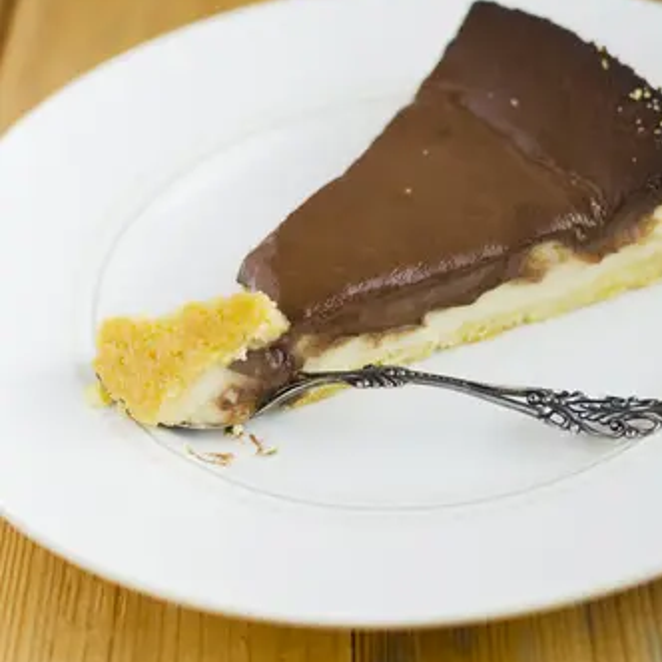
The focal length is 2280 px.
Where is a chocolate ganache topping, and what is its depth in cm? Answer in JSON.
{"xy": [479, 182], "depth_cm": 60.0}
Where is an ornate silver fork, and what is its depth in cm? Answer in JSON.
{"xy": [509, 399], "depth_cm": 55.4}
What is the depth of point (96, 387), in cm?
55.9
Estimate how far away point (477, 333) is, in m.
0.592
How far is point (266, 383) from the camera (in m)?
0.570
